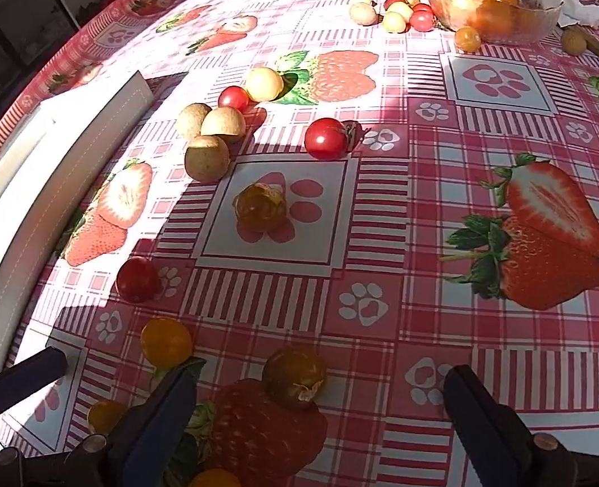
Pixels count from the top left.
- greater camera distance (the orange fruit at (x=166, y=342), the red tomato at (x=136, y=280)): red tomato
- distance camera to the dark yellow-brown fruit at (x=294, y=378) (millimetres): 106
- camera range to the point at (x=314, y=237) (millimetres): 155
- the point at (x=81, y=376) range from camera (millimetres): 145
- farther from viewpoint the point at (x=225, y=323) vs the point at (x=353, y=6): point at (x=353, y=6)
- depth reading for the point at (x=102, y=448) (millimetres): 64
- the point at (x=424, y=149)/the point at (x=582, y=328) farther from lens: point at (x=424, y=149)
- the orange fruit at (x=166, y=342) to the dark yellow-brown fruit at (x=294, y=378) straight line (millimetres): 56
